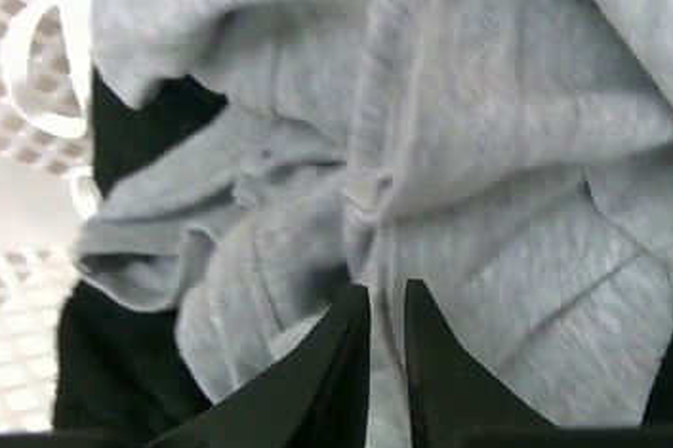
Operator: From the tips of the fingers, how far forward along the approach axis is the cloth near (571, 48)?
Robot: 2.8 cm
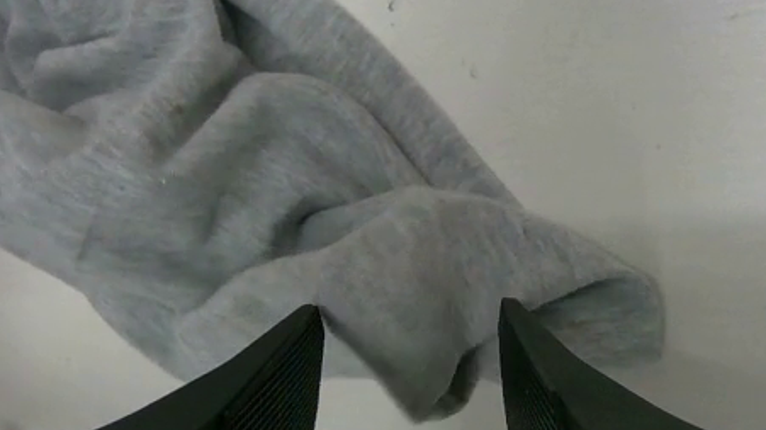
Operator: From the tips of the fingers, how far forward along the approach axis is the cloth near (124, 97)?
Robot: 7.7 cm
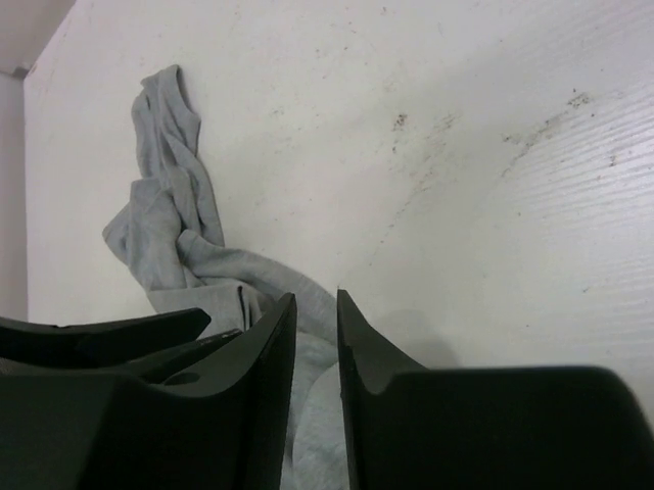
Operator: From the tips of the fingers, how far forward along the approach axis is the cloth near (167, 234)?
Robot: 14.5 cm
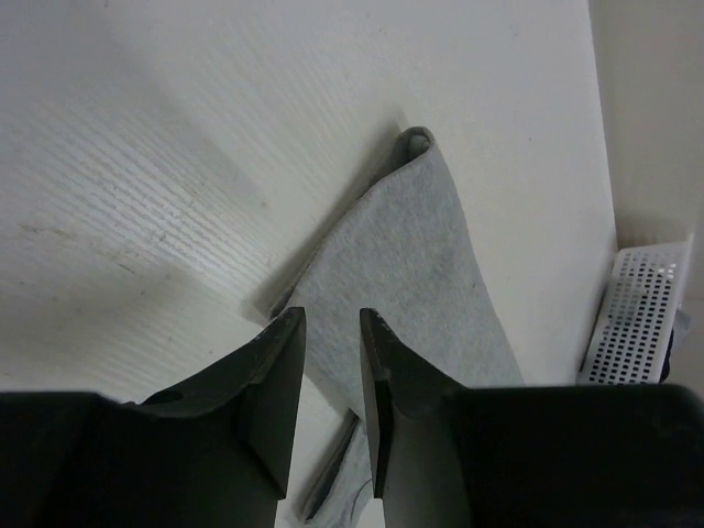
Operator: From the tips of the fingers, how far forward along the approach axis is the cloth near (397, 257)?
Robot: 8.4 cm
